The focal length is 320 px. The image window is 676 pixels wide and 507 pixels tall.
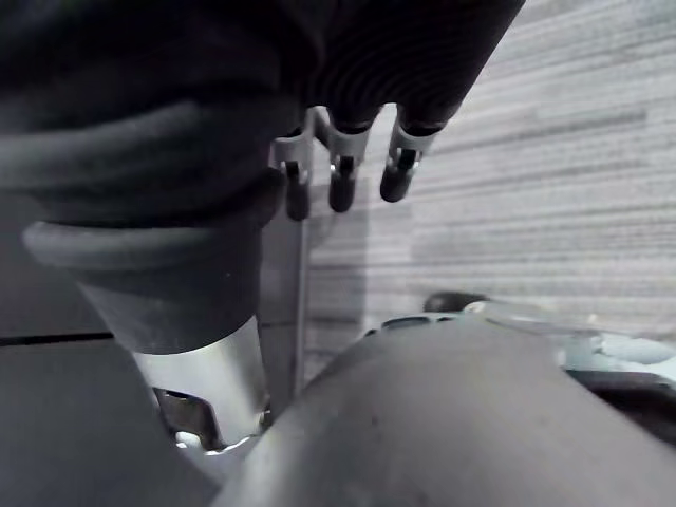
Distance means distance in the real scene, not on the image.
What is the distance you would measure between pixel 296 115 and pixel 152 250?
0.039 m

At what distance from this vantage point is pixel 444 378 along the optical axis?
0.112 metres

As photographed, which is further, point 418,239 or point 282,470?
point 418,239

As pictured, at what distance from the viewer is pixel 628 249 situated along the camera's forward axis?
0.451 m

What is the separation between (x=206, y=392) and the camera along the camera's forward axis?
0.205ft

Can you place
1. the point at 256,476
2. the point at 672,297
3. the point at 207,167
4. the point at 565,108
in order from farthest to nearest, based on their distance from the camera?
the point at 565,108 > the point at 672,297 > the point at 256,476 > the point at 207,167

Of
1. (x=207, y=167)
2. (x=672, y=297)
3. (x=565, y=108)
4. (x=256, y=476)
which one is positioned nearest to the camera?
(x=207, y=167)

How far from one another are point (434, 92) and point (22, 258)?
0.227 metres

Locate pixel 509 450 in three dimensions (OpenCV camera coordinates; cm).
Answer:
(4.9, 5.0, 8.6)

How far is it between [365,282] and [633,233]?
1.363 ft

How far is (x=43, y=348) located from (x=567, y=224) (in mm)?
625

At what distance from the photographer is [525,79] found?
537 millimetres

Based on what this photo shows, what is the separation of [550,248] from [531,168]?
13.5 cm

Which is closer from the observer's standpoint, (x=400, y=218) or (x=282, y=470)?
(x=282, y=470)

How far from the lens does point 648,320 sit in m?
0.434

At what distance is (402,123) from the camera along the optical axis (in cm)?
13.1

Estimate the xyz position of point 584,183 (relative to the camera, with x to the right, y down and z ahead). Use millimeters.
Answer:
(391, -125, 485)

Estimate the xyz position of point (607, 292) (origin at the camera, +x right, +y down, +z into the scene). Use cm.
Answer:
(40.5, 3.8, 45.9)

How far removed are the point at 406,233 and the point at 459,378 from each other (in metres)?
0.522

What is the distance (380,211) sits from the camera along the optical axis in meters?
0.646

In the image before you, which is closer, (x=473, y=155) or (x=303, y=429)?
(x=303, y=429)

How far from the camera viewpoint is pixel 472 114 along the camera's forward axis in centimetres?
57.3

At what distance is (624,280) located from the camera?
0.451m
